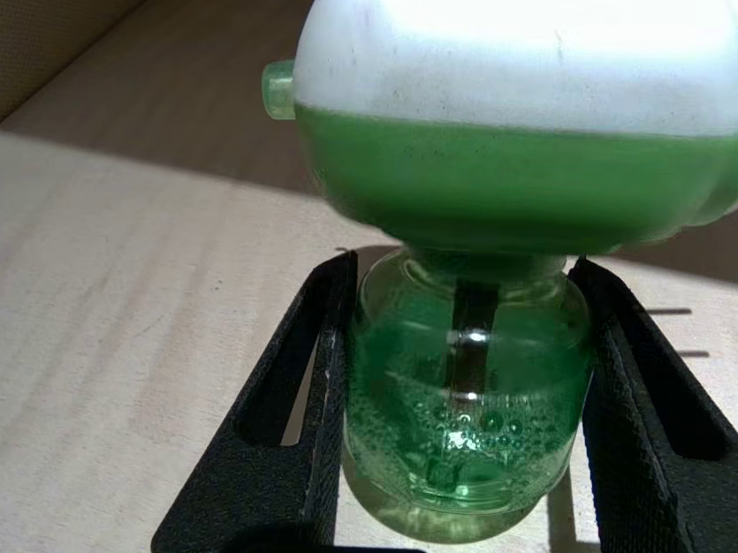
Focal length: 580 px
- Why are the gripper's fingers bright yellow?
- They're black, not yellow.
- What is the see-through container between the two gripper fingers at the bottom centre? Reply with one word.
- Bottle
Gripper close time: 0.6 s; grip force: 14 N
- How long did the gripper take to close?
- The gripper took 0.6 s to close.
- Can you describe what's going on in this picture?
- Two black gripper fingers are on either side of a clear bottle of green, bubbly liquid, which is topped by a rounded white and green part. It is over a pale surface, with bright light on part of it and a dark shadow across the background.
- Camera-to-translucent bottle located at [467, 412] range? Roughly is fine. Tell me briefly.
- Close to 10 cm.
